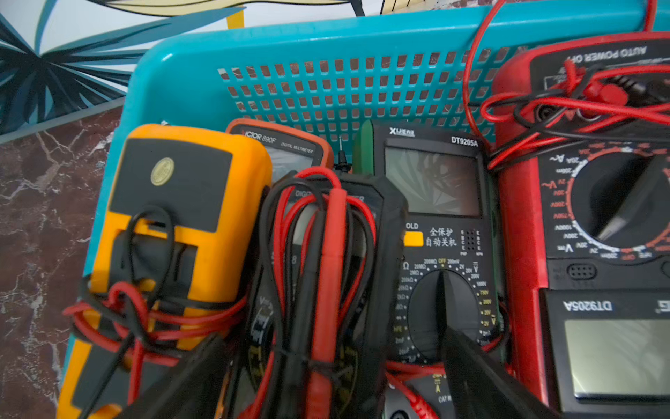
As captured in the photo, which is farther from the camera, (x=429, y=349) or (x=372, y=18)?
(x=372, y=18)

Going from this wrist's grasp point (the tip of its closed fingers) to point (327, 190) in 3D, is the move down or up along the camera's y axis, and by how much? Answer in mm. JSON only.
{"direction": "up", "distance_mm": 57}

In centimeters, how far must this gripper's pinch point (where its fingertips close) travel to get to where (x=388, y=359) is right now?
3.3

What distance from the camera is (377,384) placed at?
0.083 m

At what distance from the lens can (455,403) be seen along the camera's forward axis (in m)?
0.085

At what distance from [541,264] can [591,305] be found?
0.027m

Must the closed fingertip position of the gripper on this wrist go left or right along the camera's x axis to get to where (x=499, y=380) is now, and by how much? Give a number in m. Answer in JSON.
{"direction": "right", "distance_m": 0.047}

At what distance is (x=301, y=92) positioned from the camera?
18.2 centimetres

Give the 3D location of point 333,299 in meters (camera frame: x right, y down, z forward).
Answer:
(0.000, 0.029, 0.079)

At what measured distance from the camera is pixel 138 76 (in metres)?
0.155

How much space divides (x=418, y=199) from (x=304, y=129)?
12.8cm

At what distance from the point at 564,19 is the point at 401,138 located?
11.1cm

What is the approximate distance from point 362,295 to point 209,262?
0.064 meters

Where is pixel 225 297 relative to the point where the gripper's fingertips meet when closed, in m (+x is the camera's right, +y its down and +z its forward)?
(-0.047, -0.014, 0.006)

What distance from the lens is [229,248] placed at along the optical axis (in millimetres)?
102

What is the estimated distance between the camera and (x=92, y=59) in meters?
0.262

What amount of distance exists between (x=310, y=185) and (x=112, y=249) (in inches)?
3.76

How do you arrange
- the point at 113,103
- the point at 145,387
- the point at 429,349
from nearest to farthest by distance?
the point at 145,387 → the point at 429,349 → the point at 113,103

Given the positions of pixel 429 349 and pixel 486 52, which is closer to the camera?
pixel 429 349

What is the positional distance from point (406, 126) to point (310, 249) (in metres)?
0.091

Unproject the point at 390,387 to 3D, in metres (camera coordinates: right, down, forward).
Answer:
(0.026, 0.077, 0.108)

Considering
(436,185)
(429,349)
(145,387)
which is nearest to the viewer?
(145,387)

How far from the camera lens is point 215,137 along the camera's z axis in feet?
0.349

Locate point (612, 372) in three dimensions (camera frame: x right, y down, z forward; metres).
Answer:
(0.133, 0.073, 0.112)

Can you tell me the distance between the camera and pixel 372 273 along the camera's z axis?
8.9cm

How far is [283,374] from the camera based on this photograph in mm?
75

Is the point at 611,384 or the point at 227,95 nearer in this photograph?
the point at 611,384
